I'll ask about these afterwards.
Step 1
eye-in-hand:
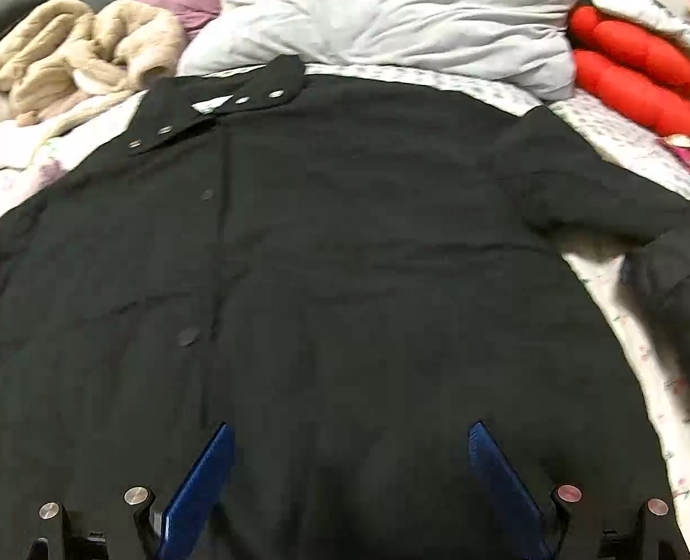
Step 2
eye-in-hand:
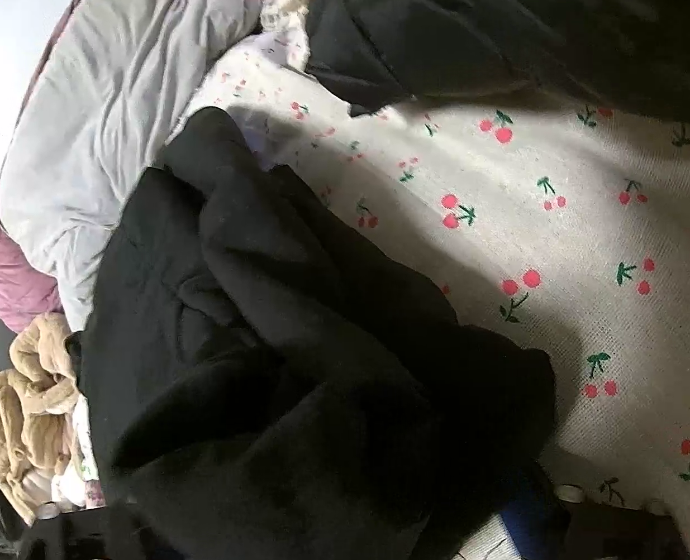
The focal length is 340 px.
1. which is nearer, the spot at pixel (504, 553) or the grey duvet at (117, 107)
The spot at pixel (504, 553).
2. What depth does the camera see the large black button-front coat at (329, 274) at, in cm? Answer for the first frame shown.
Approx. 22.0 cm.
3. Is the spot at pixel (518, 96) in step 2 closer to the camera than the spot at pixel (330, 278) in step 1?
Yes.
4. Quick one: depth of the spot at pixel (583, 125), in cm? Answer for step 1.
Approx. 42.3 cm.
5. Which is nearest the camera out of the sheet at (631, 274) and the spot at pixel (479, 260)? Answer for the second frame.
The sheet at (631, 274).
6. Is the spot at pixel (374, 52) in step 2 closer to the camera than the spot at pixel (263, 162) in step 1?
Yes.
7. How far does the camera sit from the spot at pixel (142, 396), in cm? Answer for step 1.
Approx. 16.2 cm.
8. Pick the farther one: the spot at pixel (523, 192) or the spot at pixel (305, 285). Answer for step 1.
The spot at pixel (523, 192).
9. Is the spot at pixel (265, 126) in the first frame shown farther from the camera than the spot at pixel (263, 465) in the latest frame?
Yes.
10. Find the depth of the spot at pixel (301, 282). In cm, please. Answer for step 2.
Approx. 10.5 cm.
